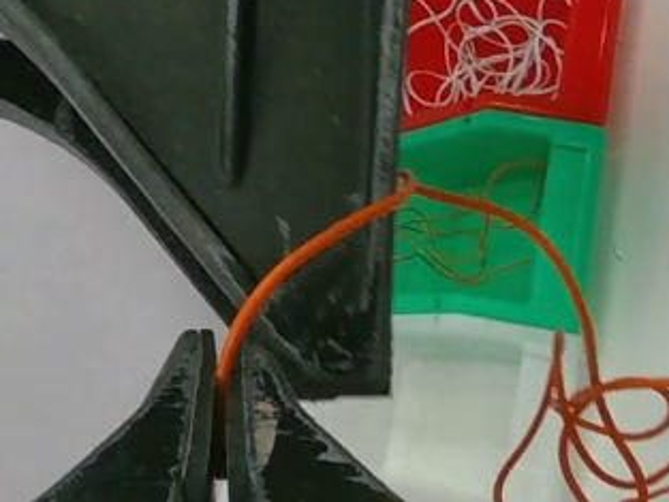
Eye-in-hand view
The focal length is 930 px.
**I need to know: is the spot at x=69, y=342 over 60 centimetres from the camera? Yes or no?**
Yes

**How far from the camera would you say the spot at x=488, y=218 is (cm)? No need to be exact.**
60

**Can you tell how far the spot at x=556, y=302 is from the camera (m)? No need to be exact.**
0.52

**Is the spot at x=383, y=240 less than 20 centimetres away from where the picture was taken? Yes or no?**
Yes

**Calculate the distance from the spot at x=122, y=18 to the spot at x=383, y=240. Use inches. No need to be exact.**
2

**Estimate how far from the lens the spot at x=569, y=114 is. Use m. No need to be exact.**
0.55

